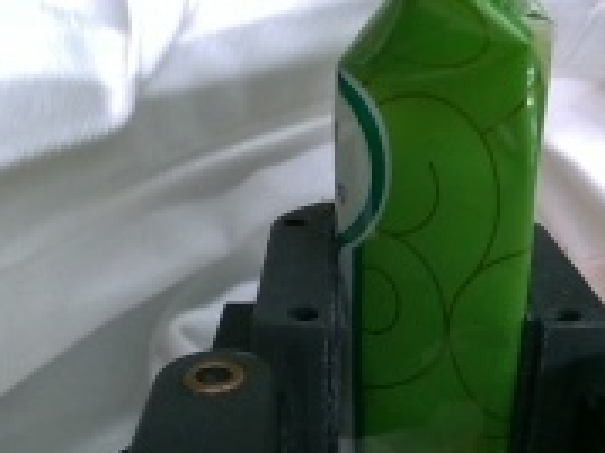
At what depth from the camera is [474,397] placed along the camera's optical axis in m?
0.08

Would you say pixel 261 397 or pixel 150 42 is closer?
pixel 261 397

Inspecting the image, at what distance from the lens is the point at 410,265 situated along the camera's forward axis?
0.265 ft

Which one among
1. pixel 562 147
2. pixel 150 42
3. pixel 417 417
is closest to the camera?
pixel 417 417

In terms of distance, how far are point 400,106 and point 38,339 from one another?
0.11m

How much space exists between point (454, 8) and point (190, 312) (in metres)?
0.13

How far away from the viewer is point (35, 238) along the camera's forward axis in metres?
0.15

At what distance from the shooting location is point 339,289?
0.09m

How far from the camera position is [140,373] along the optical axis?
194 mm

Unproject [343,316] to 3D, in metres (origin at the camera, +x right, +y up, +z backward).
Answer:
(0.005, -0.011, -0.087)

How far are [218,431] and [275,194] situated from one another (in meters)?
0.13

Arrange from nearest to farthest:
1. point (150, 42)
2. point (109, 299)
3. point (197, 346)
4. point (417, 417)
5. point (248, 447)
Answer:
point (248, 447), point (417, 417), point (150, 42), point (109, 299), point (197, 346)

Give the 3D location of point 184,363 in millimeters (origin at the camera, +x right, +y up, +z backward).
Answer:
(-13, -15, -79)

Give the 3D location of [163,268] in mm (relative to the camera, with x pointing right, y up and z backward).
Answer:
(-33, -10, -179)

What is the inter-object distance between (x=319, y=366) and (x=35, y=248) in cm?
9.2

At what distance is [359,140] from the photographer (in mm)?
80

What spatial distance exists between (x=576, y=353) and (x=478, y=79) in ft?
0.11

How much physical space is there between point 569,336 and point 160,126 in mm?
108

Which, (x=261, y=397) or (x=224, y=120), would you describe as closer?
(x=261, y=397)

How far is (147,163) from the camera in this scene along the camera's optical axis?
16.5 centimetres

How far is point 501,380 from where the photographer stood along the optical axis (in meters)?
0.08

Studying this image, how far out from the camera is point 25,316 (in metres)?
0.15

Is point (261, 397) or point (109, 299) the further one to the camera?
point (109, 299)
